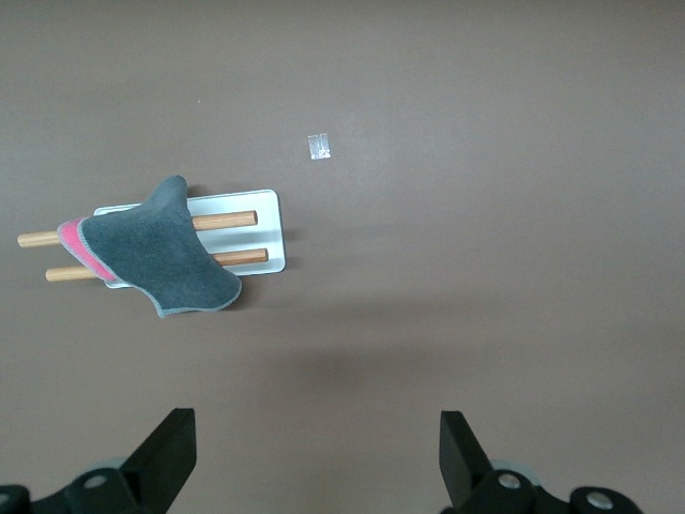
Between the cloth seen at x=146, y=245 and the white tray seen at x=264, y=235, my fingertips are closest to the cloth.
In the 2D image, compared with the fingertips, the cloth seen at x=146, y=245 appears higher.
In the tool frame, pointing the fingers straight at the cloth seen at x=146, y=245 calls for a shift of 18.9 cm left and 5.6 cm up.
